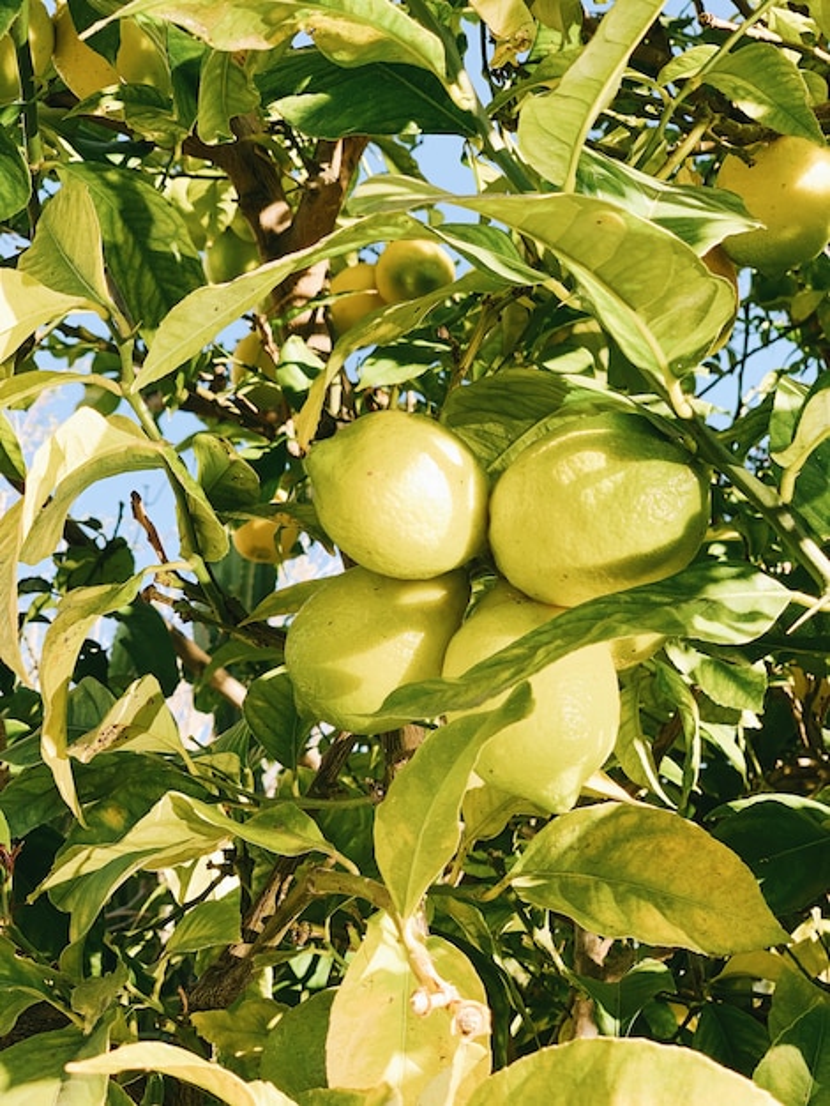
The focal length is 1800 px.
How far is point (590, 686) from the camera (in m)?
0.639
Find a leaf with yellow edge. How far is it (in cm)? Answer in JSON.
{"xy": [617, 1076], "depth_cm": 53.2}
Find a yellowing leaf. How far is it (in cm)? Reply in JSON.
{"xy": [645, 878], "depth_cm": 69.8}
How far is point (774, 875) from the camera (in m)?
0.822
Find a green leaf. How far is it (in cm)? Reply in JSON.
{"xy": [606, 619], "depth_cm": 58.2}
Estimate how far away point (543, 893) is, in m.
0.734
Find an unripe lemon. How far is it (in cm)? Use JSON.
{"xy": [555, 711], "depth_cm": 62.8}
